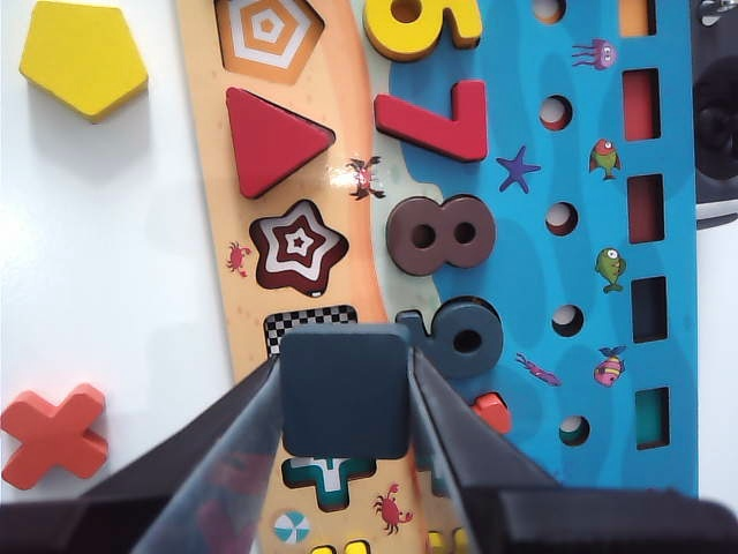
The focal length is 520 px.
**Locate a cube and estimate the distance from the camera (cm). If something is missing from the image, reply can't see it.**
x=345, y=391, 11 centimetres

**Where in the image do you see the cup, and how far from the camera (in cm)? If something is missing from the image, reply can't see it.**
can't see it

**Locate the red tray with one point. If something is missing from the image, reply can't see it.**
can't see it

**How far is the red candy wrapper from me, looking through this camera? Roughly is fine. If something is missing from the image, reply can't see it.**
can't see it

